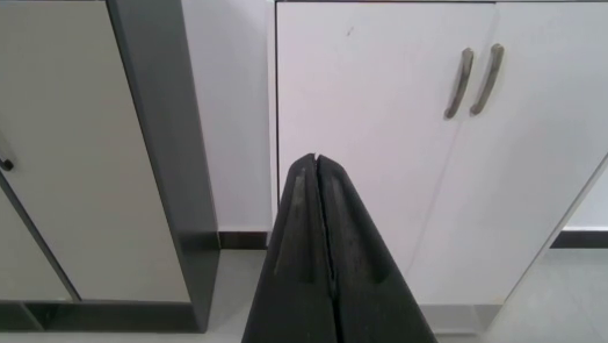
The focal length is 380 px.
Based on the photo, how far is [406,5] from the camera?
438mm

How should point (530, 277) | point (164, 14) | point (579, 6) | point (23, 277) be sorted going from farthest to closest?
point (530, 277)
point (23, 277)
point (164, 14)
point (579, 6)

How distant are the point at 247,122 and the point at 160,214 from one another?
292 mm

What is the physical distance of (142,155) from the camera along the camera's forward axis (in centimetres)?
54.7

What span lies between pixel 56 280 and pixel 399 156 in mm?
694

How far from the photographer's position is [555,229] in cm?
67.7

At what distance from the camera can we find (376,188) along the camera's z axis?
60.1cm

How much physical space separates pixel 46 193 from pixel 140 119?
226 mm

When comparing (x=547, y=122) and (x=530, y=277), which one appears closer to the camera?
(x=547, y=122)

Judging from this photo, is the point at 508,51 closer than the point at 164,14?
Yes

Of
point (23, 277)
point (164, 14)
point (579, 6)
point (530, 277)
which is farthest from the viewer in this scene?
point (530, 277)

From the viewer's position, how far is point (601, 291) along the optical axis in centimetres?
99.8

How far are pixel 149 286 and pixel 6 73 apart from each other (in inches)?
18.10

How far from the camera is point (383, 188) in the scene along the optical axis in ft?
1.973

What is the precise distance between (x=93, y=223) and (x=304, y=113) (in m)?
0.413

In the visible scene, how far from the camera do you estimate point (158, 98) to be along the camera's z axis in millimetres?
557

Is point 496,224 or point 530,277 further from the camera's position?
point 530,277

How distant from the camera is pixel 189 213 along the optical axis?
0.739 metres

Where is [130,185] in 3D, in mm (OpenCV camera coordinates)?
(-273, 22, 581)

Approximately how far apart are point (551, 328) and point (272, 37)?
0.953m

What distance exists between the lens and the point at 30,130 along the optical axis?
1.675 ft

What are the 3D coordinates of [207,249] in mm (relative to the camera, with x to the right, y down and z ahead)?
(-233, 187, 893)

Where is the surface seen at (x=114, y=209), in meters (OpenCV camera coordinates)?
(-0.315, 0.064, 0.610)
